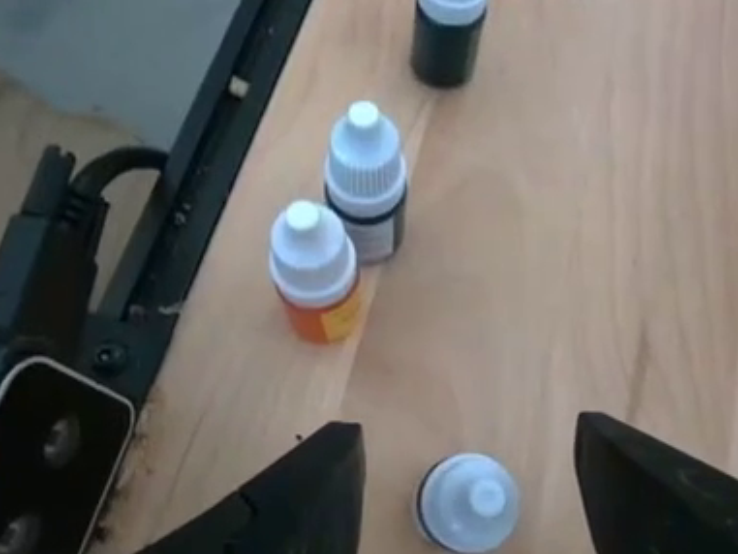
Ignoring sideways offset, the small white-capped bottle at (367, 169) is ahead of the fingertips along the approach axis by 1.2 in.
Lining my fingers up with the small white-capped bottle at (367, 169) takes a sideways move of 0.8 in left.
